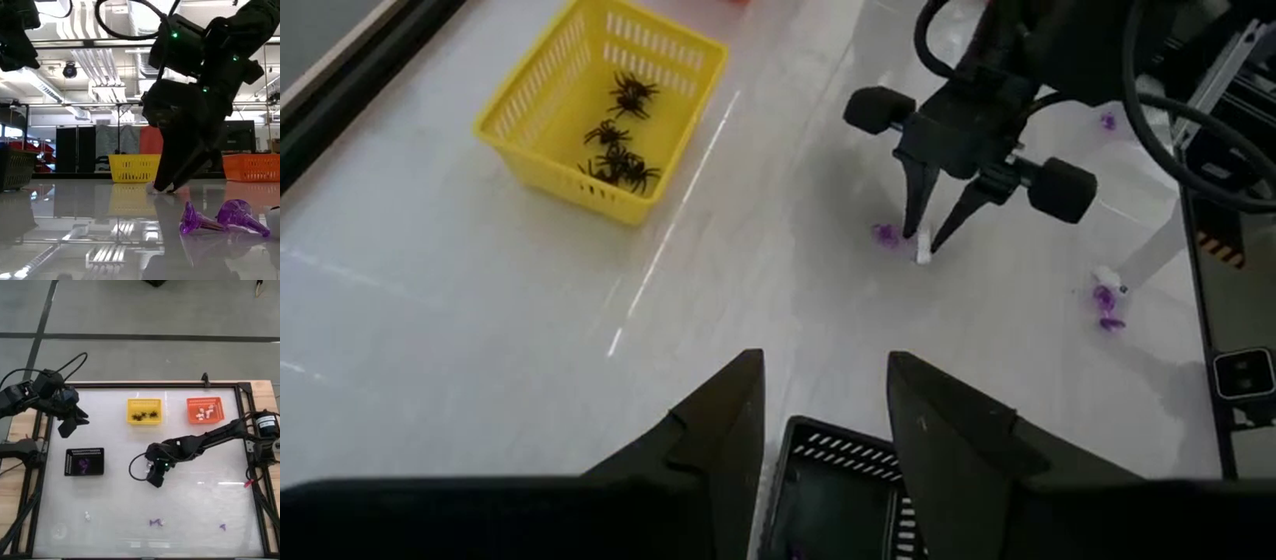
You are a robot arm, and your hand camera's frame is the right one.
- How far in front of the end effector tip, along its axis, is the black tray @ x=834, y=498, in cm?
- ~15.8 centimetres.
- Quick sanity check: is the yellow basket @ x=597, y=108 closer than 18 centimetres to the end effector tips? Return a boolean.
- False
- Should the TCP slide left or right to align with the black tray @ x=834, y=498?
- Right.
